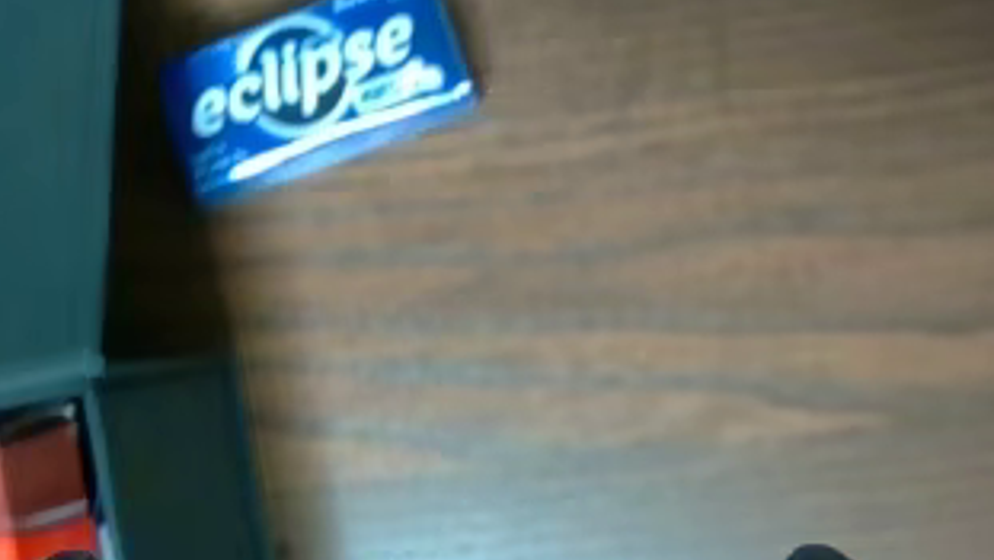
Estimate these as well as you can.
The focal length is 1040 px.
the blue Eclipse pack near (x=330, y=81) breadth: 0.040m.
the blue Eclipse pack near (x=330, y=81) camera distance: 0.266m.
